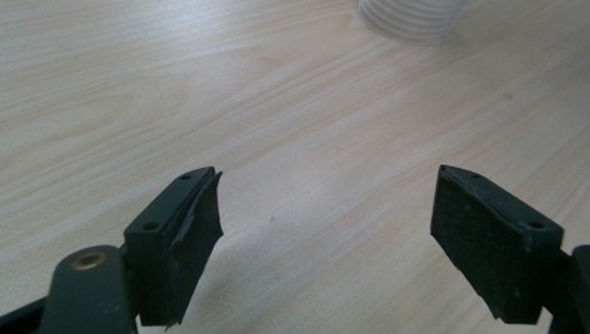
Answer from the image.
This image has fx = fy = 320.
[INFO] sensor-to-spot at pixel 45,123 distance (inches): 5.8
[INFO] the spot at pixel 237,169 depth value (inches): 5.9
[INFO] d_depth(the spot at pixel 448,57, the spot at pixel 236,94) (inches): 1.8
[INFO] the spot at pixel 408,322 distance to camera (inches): 5.0
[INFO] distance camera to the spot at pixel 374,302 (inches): 5.0
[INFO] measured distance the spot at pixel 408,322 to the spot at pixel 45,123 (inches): 7.1
